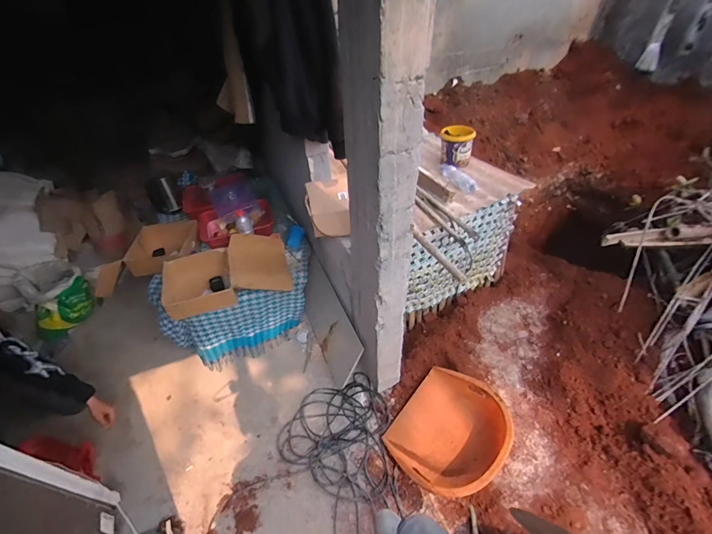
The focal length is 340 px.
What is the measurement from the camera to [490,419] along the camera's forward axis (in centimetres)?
127.2

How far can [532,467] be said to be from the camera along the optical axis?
1.248m

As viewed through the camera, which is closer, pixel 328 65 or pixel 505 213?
pixel 328 65

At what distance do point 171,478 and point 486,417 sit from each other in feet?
4.002

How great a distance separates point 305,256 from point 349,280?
12.26 inches

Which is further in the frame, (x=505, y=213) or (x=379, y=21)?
(x=505, y=213)

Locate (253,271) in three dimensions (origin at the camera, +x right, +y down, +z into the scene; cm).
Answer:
(-41.7, 2.1, 140.6)

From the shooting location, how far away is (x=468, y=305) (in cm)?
172.8

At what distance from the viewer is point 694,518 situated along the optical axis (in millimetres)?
1063

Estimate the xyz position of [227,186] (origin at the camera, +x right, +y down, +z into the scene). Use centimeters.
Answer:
(-64.2, -39.9, 171.9)

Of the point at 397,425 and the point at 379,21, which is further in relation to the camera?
the point at 397,425

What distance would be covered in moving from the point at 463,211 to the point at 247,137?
5.479 feet

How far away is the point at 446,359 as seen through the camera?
151.3 cm

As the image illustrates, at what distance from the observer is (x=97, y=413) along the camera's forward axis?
1.306 m

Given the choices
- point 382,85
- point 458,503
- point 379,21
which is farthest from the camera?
point 458,503

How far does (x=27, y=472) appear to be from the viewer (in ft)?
2.917

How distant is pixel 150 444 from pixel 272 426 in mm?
495

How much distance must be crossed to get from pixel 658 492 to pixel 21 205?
299.6 cm

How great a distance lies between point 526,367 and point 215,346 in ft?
4.514

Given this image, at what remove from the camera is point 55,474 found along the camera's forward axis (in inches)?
39.30

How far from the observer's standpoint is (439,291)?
168.5 centimetres

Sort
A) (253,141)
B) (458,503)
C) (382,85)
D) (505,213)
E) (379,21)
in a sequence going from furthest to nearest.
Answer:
(253,141), (505,213), (458,503), (382,85), (379,21)

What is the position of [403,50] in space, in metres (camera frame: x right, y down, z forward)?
(0.087, -0.401, 0.639)
